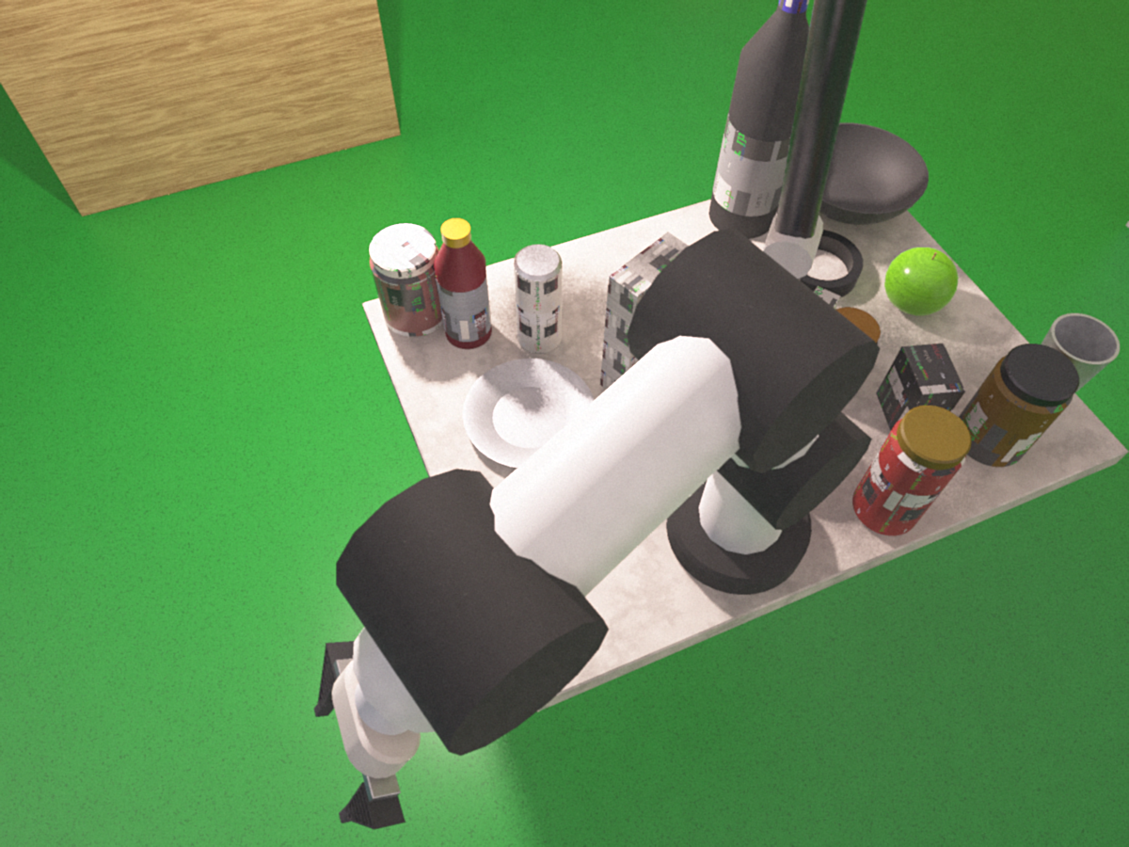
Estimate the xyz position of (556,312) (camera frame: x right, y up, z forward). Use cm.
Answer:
(-0.9, 12.5, 96.4)

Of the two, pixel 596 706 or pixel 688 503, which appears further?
pixel 596 706

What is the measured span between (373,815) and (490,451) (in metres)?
0.45

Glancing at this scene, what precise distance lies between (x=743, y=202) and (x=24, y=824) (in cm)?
151.0

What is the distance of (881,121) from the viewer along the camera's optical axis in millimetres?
2461

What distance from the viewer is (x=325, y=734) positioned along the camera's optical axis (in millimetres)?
1510

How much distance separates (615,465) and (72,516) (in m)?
1.63

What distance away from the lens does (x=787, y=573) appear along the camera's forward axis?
838 mm

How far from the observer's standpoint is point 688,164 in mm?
2350

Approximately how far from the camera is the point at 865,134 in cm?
117.5

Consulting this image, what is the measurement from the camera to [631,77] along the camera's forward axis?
256.0 cm

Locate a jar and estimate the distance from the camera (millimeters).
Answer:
(406, 279), 945 millimeters

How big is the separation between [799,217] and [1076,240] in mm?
1737

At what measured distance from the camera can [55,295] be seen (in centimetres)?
206.3

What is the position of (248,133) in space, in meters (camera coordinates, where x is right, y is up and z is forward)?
(-0.816, 0.750, 2.209)

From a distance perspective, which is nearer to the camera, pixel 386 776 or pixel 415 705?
pixel 415 705

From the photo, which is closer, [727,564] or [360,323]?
[727,564]

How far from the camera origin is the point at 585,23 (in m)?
2.71
